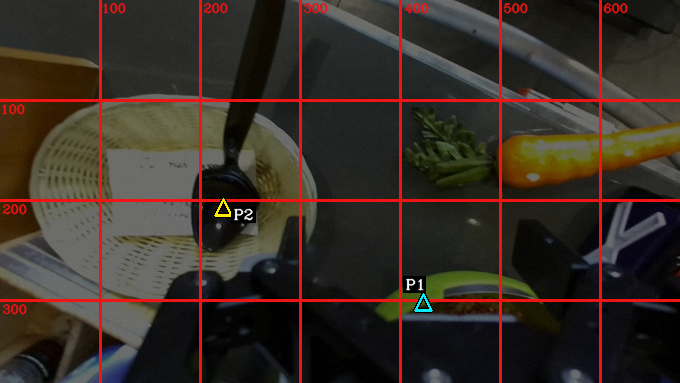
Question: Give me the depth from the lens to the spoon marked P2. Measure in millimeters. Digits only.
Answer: 317

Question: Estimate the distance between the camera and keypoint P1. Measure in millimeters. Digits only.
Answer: 255

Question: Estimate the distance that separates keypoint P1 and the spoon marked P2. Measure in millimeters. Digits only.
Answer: 172

